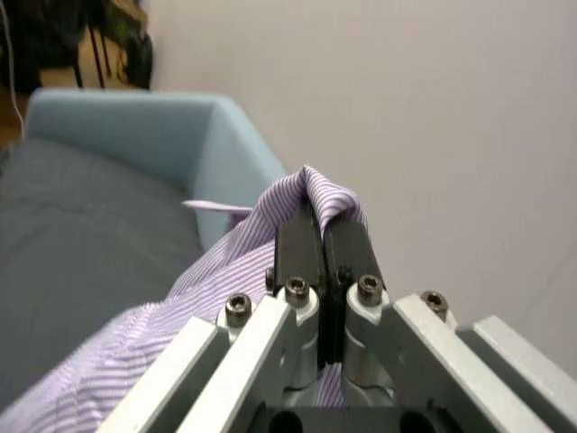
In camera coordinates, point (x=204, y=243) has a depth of 41.3 inches.
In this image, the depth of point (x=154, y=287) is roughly 31.0 inches.
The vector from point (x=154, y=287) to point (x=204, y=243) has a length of 10.9 inches.
